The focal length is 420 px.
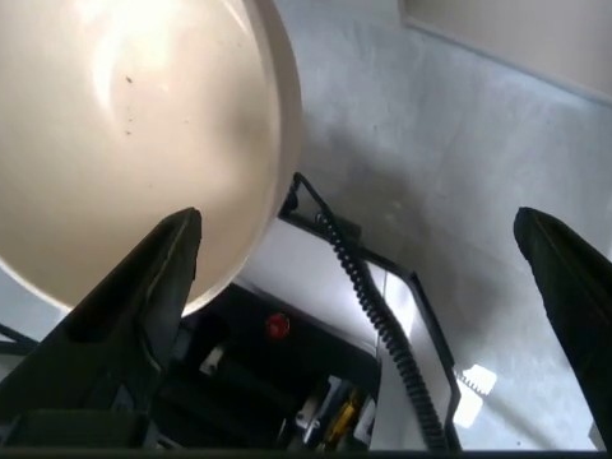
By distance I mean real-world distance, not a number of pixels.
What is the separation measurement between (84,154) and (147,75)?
1.75 inches

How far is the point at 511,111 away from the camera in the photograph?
648 millimetres

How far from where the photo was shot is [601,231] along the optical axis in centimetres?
63.3

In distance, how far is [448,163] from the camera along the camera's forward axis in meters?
0.68

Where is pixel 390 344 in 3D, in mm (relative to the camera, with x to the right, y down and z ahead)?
(97, 131, 472)

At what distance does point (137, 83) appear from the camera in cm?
18.4

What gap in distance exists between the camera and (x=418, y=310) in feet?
1.57

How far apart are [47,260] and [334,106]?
612mm

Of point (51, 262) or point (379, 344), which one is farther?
point (379, 344)

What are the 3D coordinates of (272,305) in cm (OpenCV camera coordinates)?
(-4.4, 10.0, 56.1)

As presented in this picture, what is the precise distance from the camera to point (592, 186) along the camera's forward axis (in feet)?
2.06

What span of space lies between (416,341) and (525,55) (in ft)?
1.26

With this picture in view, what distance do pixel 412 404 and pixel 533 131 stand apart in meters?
0.46

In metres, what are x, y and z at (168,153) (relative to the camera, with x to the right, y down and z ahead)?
(-0.060, -0.034, 0.189)

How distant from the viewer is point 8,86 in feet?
0.57

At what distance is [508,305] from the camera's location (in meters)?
0.68

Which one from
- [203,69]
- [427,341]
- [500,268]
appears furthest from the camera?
[500,268]

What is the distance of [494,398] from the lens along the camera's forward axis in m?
0.71

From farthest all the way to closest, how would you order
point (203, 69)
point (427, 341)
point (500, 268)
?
1. point (500, 268)
2. point (427, 341)
3. point (203, 69)

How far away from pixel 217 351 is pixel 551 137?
0.60 meters

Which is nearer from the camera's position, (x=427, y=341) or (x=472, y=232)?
(x=427, y=341)

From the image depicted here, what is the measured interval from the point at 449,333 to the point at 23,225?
2.209 feet

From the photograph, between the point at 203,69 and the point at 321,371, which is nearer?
the point at 203,69
